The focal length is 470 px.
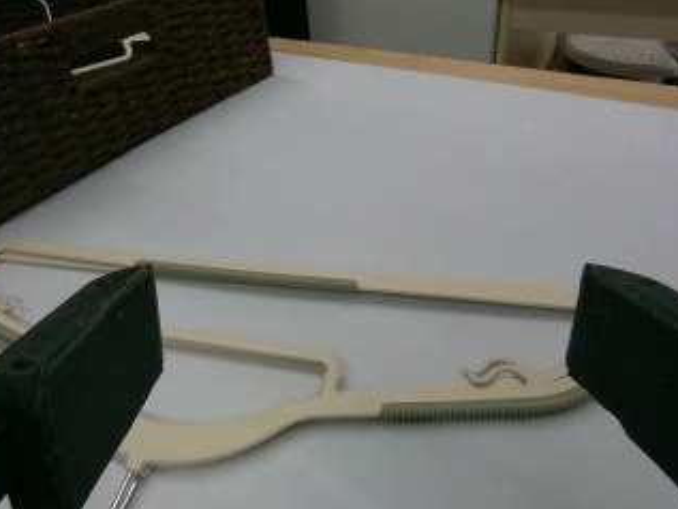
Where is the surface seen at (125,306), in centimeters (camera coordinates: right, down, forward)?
(-3.8, 0.9, 8.0)

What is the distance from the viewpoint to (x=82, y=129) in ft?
1.260

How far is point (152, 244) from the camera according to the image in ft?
1.063

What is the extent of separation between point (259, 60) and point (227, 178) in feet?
0.678

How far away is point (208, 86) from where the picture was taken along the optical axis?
0.474 m

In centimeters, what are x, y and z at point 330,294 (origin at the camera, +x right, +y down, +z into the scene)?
(-0.5, 2.3, 27.2)

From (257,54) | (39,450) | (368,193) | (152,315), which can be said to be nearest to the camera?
(39,450)

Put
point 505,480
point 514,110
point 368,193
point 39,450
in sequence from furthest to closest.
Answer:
point 514,110 → point 368,193 → point 505,480 → point 39,450

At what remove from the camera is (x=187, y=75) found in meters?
0.451

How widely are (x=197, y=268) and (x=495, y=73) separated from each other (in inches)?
15.79

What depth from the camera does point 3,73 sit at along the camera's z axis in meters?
0.327

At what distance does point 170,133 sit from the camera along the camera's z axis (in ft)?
1.496

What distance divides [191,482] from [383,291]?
137mm

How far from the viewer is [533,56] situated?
1.664 metres

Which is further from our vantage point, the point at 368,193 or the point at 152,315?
the point at 368,193

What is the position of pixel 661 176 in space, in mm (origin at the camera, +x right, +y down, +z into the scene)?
(219, -53, 322)

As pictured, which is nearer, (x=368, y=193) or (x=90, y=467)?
(x=90, y=467)

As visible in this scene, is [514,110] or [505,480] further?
[514,110]

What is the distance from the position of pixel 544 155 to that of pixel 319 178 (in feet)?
0.563

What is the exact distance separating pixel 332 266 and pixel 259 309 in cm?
5.3

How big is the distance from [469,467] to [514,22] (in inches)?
59.79

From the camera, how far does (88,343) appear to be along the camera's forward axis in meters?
0.069

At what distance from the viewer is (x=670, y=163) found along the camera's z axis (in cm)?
33.2
